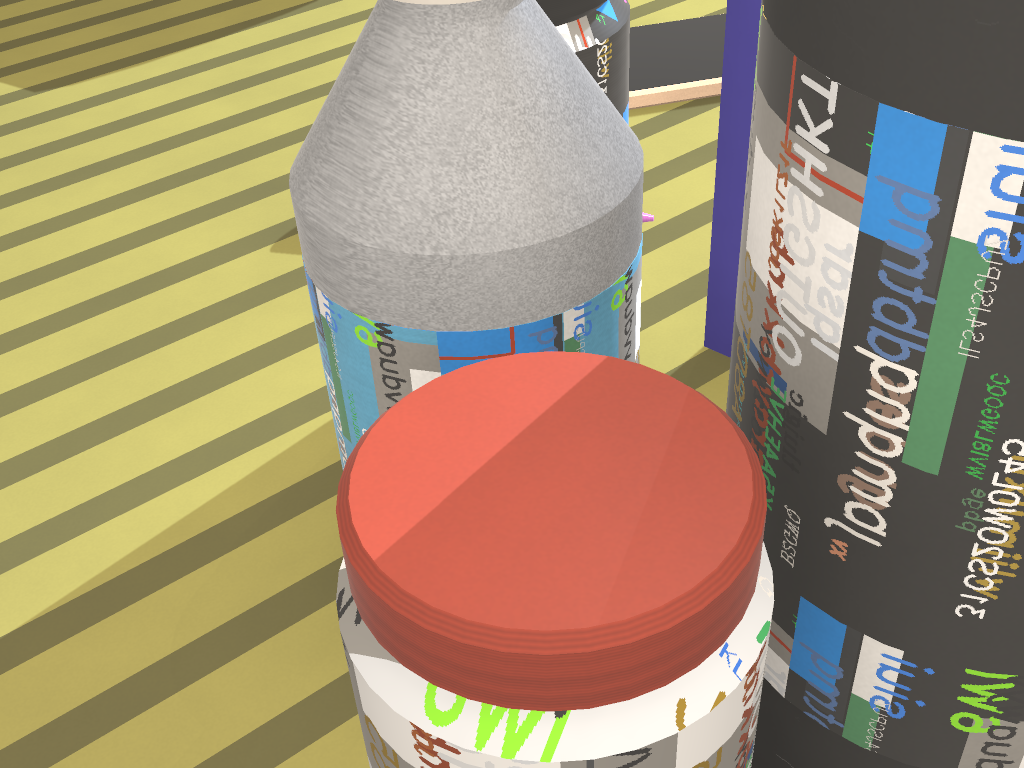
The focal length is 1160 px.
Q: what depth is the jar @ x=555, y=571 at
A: 144 millimetres, roughly.
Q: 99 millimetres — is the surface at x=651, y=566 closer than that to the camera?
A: no
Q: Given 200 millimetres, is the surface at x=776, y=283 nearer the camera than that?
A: yes
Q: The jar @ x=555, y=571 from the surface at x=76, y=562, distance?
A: ~196 millimetres
